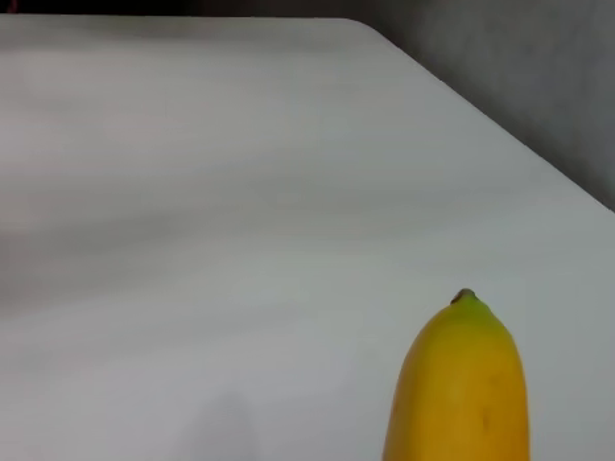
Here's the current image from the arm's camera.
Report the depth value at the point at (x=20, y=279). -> about 41.1 cm
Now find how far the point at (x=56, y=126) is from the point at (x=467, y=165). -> about 33.1 cm
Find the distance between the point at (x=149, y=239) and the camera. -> about 46.9 cm
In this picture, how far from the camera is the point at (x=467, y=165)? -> about 67.4 cm
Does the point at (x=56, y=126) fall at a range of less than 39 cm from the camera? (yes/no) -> no
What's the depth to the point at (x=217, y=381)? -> about 39.4 cm
